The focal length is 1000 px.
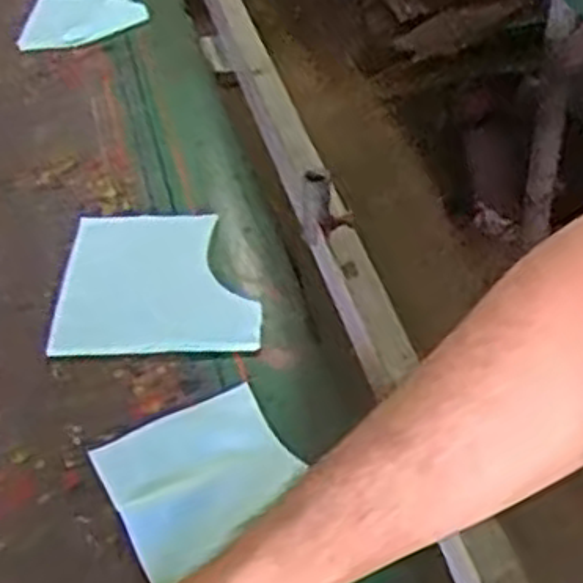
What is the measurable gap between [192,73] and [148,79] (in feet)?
0.151

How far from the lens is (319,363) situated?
0.699 m

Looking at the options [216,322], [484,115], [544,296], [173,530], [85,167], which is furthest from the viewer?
[484,115]

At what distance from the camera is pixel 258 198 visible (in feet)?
2.800

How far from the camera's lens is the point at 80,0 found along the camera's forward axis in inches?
41.93

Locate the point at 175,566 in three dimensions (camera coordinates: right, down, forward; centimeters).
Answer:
(-6.9, 16.4, 60.2)

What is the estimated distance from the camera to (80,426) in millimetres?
663

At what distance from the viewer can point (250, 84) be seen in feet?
3.376

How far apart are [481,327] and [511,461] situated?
0.200 feet

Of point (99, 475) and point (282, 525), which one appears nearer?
point (282, 525)

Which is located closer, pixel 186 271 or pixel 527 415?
pixel 527 415

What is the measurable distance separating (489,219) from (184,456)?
1457mm

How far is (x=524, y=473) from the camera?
0.450 meters

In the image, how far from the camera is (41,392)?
2.280ft

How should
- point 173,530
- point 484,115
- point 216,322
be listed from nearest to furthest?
point 173,530, point 216,322, point 484,115

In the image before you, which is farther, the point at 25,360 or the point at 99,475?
the point at 25,360

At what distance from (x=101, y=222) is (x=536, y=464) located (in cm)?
46.2

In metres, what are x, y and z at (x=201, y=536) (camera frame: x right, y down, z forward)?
(-0.053, 0.146, 0.603)

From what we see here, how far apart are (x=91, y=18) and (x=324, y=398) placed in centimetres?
58.0

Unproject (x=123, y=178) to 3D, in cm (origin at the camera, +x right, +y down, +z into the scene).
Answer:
(-14.6, -9.8, 86.8)

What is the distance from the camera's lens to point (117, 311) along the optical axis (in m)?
0.718

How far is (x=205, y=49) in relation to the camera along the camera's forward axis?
103.8cm

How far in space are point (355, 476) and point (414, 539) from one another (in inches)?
1.72
